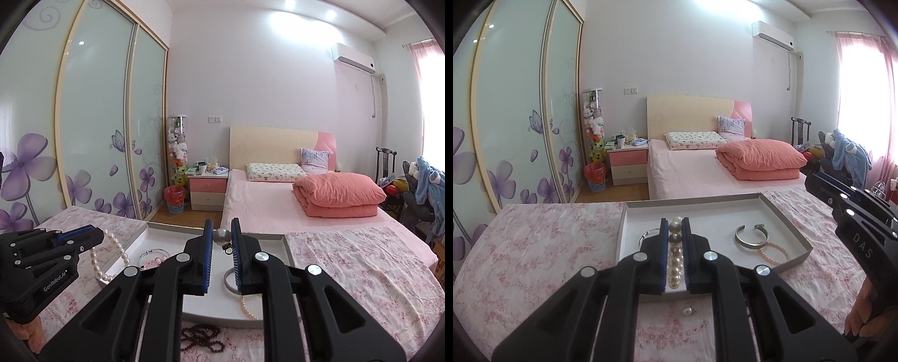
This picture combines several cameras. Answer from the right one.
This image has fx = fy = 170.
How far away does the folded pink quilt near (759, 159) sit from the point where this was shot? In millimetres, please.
1141 millimetres
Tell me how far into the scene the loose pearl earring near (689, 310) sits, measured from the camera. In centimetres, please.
17.5 centimetres
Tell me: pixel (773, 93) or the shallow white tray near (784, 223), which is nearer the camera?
the shallow white tray near (784, 223)
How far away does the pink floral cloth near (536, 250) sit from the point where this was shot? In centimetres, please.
23.5 centimetres
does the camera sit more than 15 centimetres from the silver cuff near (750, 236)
yes
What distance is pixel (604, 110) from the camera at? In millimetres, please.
1923 millimetres
